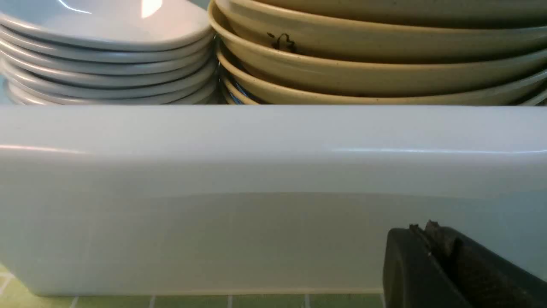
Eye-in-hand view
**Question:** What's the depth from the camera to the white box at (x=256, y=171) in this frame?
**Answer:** 14.0 centimeters

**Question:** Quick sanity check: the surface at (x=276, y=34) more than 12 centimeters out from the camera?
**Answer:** yes

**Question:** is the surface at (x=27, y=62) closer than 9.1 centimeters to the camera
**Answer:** no

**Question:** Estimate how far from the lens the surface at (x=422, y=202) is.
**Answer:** 15.7 centimeters

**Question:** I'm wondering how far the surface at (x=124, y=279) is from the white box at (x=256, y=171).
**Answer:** 11.1 centimeters

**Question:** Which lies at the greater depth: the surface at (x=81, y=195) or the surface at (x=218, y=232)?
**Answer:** the surface at (x=218, y=232)

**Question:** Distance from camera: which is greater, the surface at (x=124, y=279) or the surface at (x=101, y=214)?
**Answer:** the surface at (x=124, y=279)

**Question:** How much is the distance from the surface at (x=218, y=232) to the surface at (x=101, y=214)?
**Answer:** 4.8 centimeters

